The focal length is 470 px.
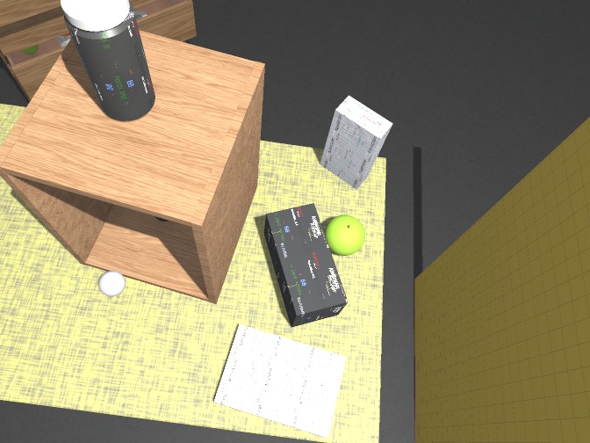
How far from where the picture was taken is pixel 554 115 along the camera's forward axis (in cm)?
200.4

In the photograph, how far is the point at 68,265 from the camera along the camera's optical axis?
81.0 cm

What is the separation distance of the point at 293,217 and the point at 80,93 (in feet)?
1.240

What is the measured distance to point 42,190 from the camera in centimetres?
61.2

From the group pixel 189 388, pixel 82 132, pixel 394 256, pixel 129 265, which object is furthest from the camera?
pixel 394 256

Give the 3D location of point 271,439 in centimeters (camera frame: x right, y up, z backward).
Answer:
(-6.8, -63.4, -137.4)

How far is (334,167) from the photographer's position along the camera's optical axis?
0.923m

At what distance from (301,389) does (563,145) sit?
0.646m

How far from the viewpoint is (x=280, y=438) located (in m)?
1.377

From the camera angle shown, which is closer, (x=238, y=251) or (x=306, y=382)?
(x=306, y=382)

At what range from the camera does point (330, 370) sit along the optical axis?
2.523 feet

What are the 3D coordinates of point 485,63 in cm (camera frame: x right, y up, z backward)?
(83.0, 68.9, -209.0)

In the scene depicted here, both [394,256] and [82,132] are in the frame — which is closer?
[82,132]

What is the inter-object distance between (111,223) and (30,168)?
12.84 inches

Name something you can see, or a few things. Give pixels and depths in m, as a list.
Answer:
- ball (111, 283): 0.764 m
- box (304, 265): 0.764 m
- book (282, 381): 0.754 m

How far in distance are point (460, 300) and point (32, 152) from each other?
3.459 feet

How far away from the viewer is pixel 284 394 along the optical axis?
746 mm

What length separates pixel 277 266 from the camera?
2.624 ft
